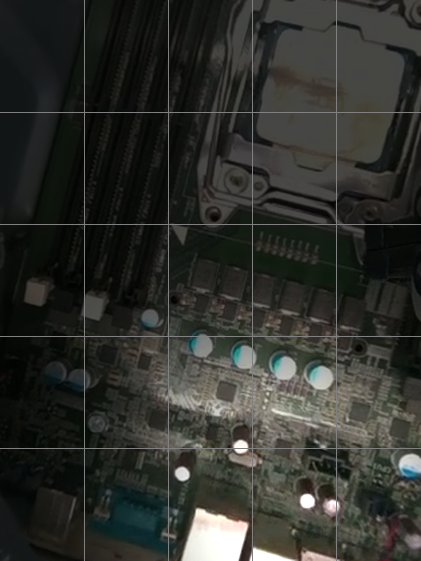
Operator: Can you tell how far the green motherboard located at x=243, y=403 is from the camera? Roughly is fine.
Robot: ~19 centimeters
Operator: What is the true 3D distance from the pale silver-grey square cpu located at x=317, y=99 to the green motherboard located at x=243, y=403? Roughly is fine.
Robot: ~11 centimeters
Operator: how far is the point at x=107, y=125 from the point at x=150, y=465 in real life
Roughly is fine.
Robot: ~12 centimeters
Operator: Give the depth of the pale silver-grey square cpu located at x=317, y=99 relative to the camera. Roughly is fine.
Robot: ~18 centimeters
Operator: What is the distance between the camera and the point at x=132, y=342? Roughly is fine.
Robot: ~19 centimeters
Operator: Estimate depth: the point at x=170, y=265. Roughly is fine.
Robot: ~19 centimeters
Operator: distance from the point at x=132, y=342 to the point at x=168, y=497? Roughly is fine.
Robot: ~6 centimeters
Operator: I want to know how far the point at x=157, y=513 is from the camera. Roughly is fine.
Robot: ~18 centimeters
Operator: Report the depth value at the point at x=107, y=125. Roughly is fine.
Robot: ~19 centimeters
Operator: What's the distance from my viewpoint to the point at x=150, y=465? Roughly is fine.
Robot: ~19 centimeters
